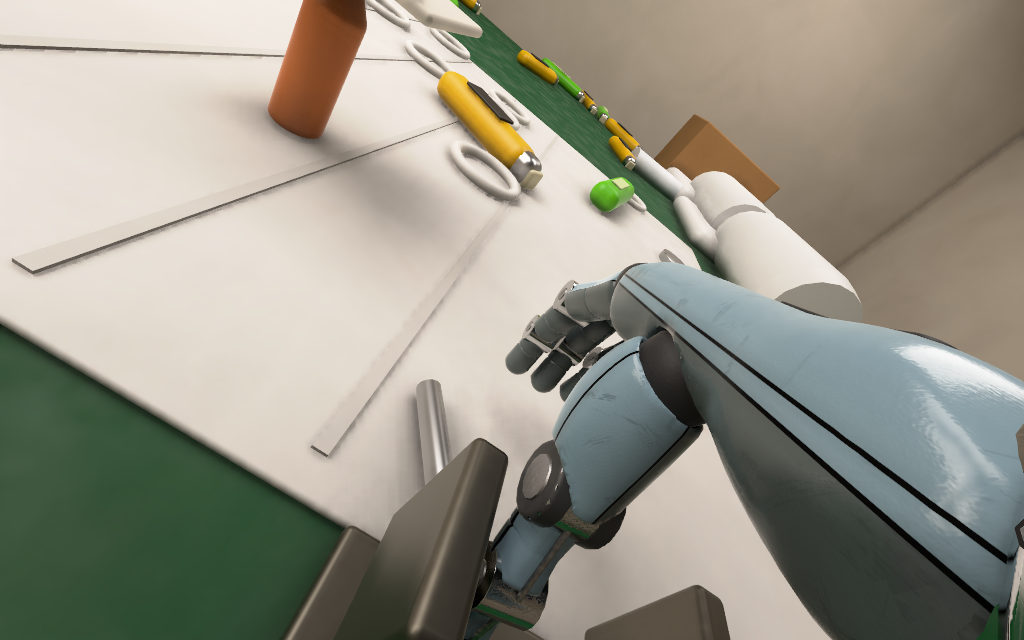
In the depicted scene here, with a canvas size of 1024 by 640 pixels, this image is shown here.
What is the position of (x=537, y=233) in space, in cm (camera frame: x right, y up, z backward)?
(3.1, 10.4, -52.1)

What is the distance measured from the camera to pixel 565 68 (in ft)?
7.762

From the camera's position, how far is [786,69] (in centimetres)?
218.4

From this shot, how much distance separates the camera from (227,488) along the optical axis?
161 mm

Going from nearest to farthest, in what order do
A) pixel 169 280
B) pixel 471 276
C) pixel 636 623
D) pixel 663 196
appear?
pixel 636 623
pixel 169 280
pixel 471 276
pixel 663 196

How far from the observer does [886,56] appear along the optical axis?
2086mm

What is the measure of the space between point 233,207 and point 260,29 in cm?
30.3

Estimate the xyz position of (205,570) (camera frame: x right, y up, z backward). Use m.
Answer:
(-0.101, -0.083, -0.142)

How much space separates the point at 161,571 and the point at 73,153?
20.4 centimetres

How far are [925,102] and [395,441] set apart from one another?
3079 millimetres

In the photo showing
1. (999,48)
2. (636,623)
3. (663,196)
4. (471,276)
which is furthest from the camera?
(999,48)

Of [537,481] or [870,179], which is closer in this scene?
[537,481]

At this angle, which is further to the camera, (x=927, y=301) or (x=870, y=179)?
(x=870, y=179)

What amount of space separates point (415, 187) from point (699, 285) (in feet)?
1.142

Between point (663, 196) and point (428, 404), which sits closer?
point (428, 404)

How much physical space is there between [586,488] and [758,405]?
5.4cm

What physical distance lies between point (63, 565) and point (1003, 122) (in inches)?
133.93

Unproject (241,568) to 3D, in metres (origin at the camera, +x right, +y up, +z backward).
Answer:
(-0.093, -0.085, -0.148)

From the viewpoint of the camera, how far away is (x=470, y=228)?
420 millimetres

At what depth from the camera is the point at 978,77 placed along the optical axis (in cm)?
206.0

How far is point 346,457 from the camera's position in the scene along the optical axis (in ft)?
0.629

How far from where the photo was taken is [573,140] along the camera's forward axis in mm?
1175

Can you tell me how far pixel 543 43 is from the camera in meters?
2.328
